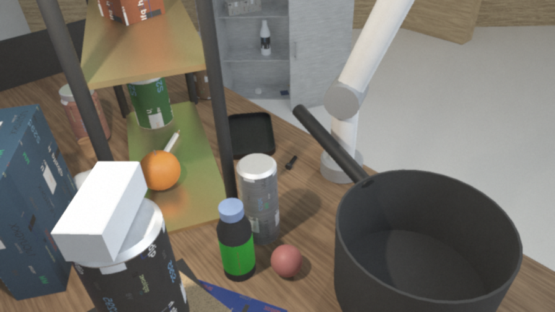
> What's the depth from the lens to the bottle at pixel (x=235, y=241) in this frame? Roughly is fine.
50 cm
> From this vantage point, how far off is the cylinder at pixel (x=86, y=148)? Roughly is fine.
77 cm
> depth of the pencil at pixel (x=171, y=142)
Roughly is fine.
79 cm
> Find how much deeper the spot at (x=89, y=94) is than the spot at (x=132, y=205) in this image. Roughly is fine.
17 cm
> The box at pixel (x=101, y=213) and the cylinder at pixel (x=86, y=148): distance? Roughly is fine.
58 cm
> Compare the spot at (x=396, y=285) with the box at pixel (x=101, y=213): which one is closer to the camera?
the box at pixel (x=101, y=213)
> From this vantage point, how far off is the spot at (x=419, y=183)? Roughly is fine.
55 cm
